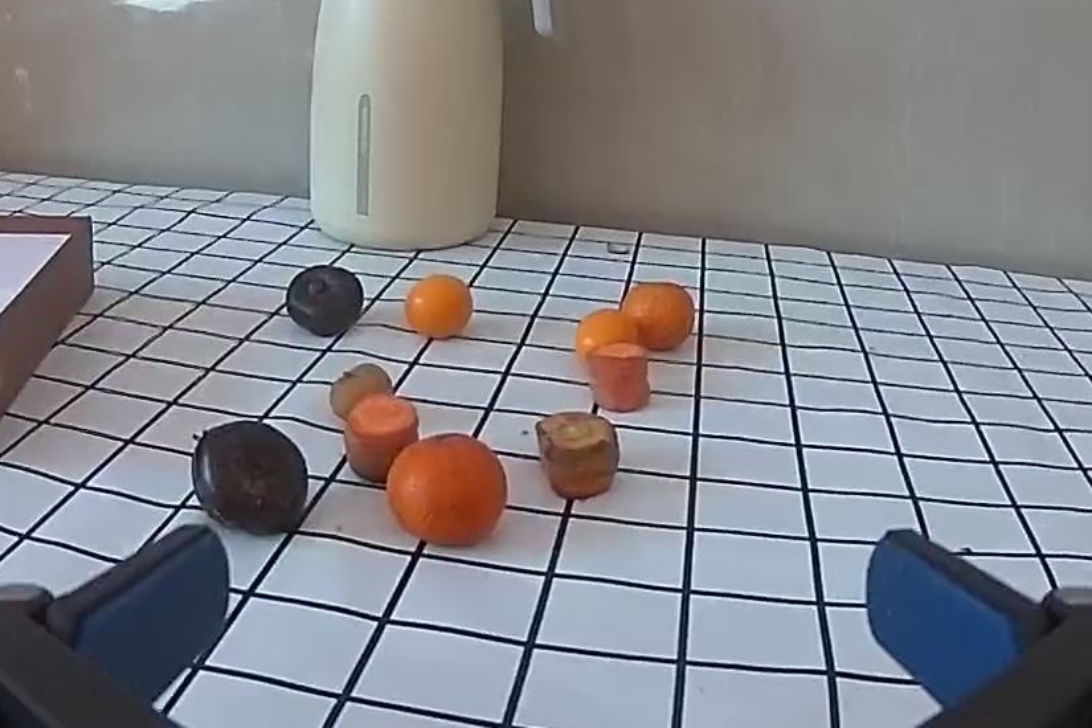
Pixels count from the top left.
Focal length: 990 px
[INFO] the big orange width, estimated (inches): 1.7
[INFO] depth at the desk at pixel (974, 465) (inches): 16.5
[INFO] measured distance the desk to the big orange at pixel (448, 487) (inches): 9.6
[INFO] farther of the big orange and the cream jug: cream jug
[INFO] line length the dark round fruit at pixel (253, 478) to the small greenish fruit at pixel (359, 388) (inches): 3.6
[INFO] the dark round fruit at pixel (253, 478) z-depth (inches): 13.1
